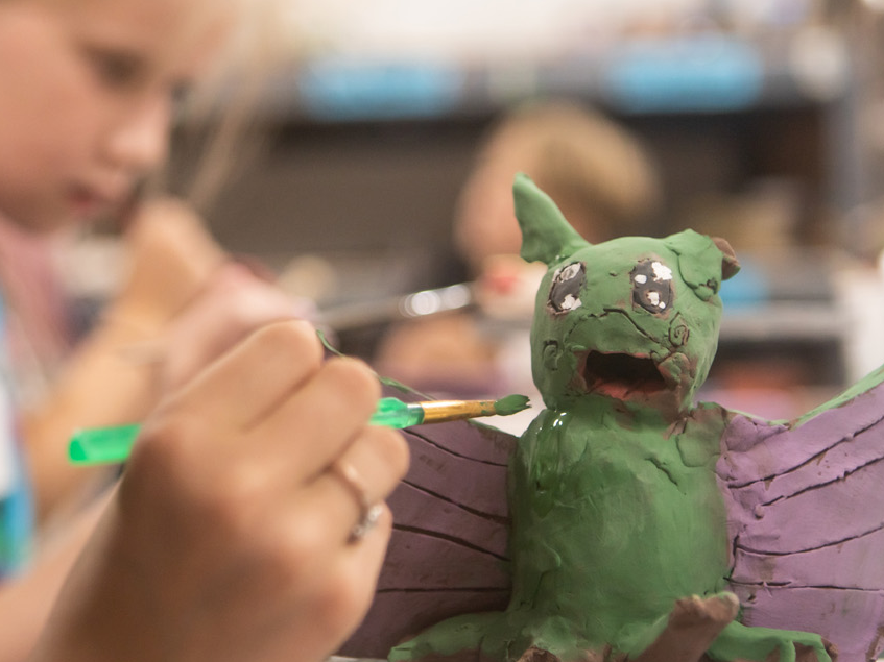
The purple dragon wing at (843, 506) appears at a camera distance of 42.2 cm.
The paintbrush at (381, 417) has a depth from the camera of 41.8 cm.
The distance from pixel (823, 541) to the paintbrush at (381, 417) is 13.1 cm.
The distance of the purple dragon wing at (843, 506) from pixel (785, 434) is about 2.6 cm.
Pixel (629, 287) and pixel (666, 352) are 2.1 cm apart.
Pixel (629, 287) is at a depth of 41.1 cm.
